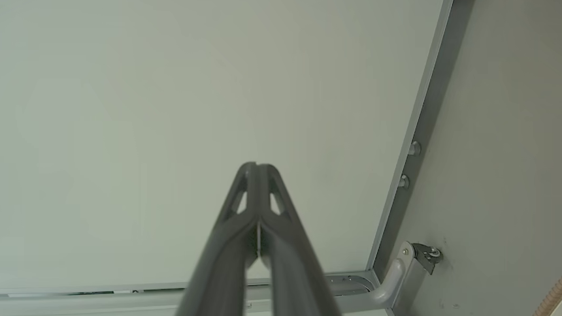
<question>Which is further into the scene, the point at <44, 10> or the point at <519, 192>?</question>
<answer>point at <519, 192></answer>
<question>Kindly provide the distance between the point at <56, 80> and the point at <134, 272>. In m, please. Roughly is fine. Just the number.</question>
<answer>0.54</answer>
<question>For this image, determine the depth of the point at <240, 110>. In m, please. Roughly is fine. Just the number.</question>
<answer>0.67</answer>
